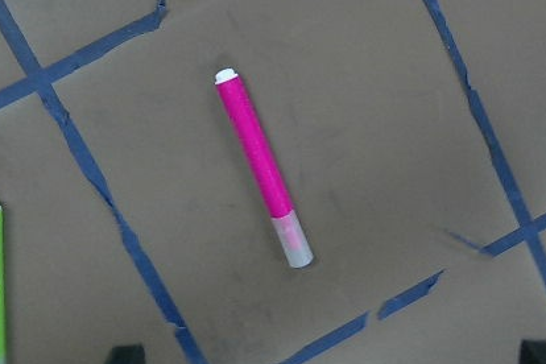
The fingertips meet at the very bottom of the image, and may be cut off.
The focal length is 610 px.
* **hand-frame displacement to the pink pen near (232, 91) (millimeters; count right and up and forward as positive):** (-44, 66, 220)
